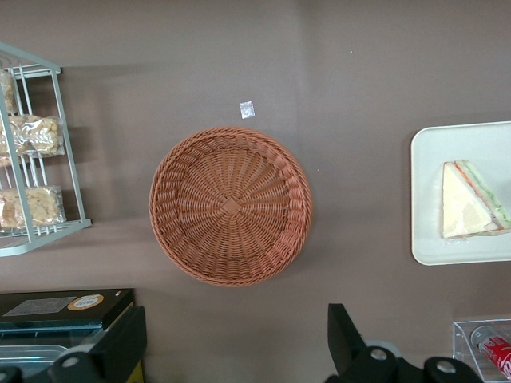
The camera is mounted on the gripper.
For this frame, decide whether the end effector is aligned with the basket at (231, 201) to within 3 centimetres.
No.
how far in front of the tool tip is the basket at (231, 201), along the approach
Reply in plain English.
The fingertips would draw level with the basket at (231, 201) after a forward move of 438 millimetres.
